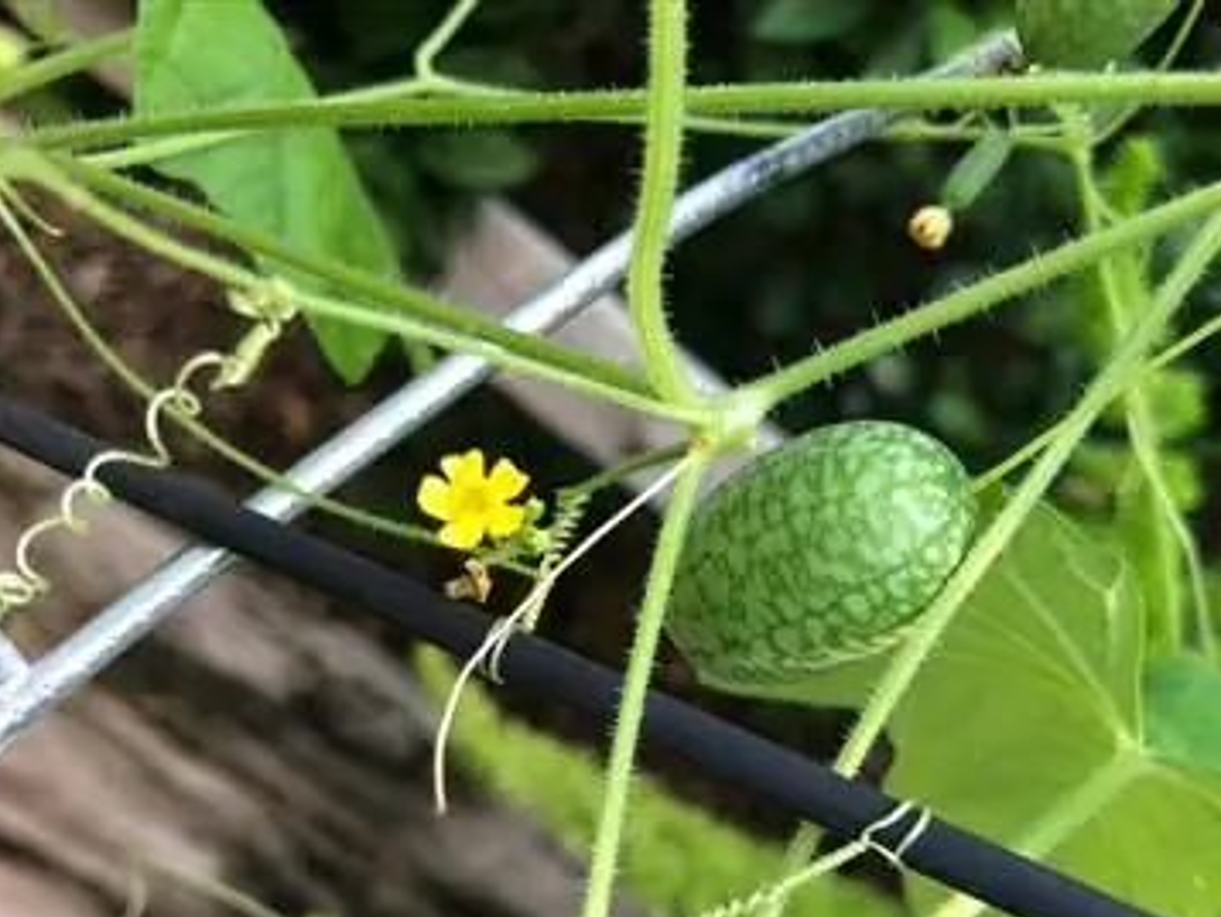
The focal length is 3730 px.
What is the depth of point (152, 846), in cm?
49.7
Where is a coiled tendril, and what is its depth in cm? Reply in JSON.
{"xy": [70, 521], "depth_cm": 29.7}
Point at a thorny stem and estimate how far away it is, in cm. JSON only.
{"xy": [740, 104], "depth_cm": 27.4}
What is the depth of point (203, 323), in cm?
49.0
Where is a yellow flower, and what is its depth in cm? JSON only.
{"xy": [473, 501], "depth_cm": 29.6}
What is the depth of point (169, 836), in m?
0.50
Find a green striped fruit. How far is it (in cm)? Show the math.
Position in the image: (819, 552)
Edge pixels: (678, 648), (955, 460)
Apparent size = sqrt((955 - 678)^2 + (648 - 460)^2) = 335 px
Physical size: about 2.6 cm
Distance from the camera = focal length * physical size / apparent size = 3730 * 2.6 / 335 = 28.9 cm
